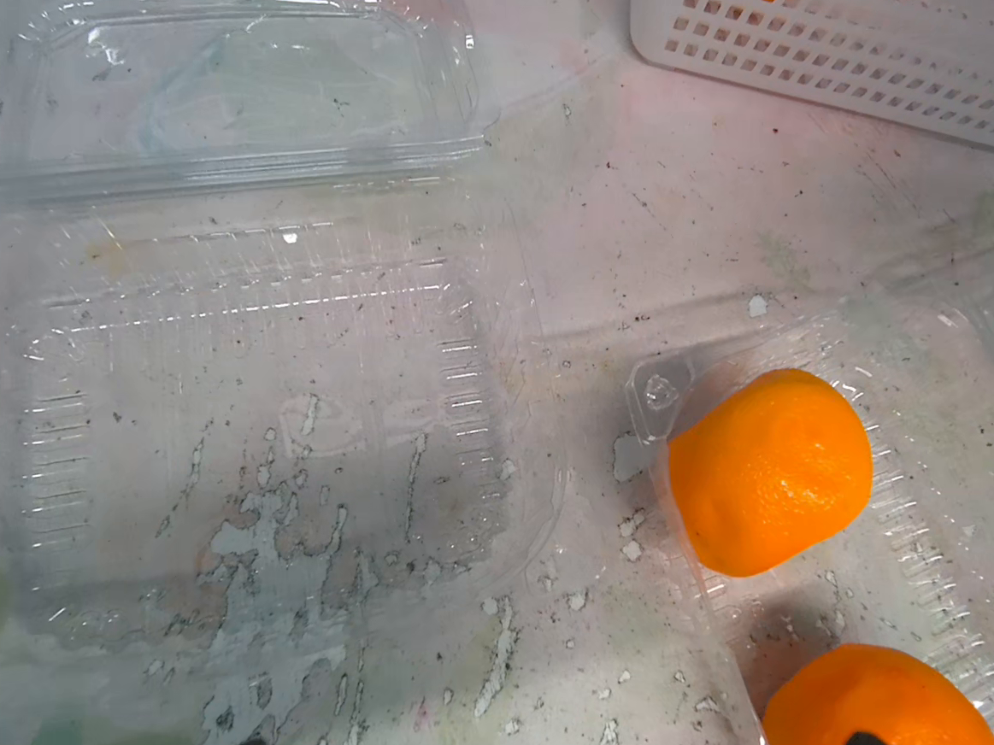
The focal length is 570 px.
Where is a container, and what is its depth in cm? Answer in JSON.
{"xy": [236, 55], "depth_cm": 27.2}
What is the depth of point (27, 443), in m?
0.21
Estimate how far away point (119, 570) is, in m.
0.20
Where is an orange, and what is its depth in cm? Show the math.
Position in the image: (772, 465)
Edges: (682, 516), (860, 421)
Size in the image = √((860 − 682)² + (516 − 421)²) = 202 px
Physical size ≈ 6.8 cm
Depth = focal length × physical size ÷ size in the image = 570 × 6.8 ÷ 202 = 19.2 cm
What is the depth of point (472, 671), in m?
0.21
